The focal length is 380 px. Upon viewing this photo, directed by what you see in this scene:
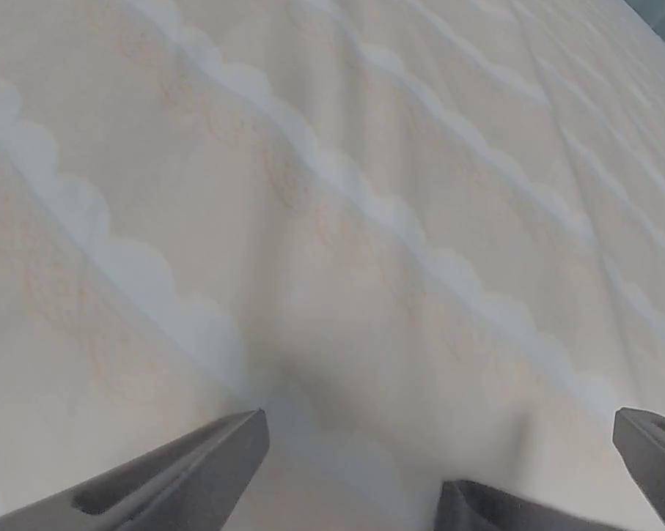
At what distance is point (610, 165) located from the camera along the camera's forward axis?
21.8 cm

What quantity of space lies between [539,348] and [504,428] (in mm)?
38

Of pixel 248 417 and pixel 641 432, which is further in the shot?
pixel 248 417

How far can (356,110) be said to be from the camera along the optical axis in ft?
0.523

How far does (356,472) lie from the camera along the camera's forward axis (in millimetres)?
105

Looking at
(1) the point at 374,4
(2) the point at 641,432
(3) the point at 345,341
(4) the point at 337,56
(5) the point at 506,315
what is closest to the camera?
(2) the point at 641,432

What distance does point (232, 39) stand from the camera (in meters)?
0.154

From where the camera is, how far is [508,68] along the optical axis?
0.711ft

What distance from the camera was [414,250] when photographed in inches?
5.51

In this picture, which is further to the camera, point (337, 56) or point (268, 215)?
point (337, 56)

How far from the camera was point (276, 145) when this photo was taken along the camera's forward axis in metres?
0.141

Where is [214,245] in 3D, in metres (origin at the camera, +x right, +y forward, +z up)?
(-0.037, 0.120, 0.006)

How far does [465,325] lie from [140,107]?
0.143 metres

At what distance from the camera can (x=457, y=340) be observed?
0.131m

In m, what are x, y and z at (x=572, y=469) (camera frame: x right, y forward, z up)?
(0.089, 0.121, -0.084)

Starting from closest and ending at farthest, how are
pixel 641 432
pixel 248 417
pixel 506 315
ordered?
1. pixel 641 432
2. pixel 248 417
3. pixel 506 315

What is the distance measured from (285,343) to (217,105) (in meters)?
0.091

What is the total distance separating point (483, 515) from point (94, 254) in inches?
5.39

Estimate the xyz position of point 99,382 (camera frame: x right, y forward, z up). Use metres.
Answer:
(-0.063, 0.097, -0.031)

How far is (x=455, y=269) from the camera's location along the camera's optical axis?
14.2 cm

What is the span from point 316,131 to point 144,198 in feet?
0.225

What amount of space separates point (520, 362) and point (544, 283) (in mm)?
42

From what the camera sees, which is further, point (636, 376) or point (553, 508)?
point (636, 376)
